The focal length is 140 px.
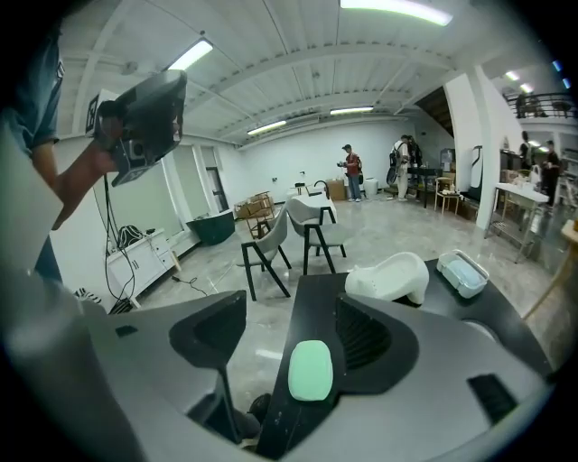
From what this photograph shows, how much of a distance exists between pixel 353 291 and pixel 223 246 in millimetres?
2786

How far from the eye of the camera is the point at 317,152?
14.512 feet

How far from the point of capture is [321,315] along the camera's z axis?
0.229 m

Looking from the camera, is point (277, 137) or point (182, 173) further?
point (277, 137)

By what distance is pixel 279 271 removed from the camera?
5.212ft

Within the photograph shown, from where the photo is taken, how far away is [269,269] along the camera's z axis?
104.9 cm

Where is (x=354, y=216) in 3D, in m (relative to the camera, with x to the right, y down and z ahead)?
(1.375, -0.244, 2.760)

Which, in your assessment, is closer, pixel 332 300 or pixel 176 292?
pixel 332 300

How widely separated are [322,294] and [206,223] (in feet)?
9.225

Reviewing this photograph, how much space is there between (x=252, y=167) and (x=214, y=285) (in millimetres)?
4826

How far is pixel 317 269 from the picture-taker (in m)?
1.491

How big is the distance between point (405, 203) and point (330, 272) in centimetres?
317.3

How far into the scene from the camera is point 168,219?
230.9 cm

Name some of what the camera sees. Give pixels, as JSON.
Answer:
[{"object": "soap", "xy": [309, 369]}, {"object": "pale blue insert", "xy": [461, 272]}, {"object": "white curved dish", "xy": [390, 277]}]

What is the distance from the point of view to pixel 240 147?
14.978 feet

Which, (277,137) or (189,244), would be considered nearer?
(189,244)

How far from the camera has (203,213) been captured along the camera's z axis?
3290mm

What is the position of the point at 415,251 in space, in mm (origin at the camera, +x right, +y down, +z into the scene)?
(1549, 298, 1307)
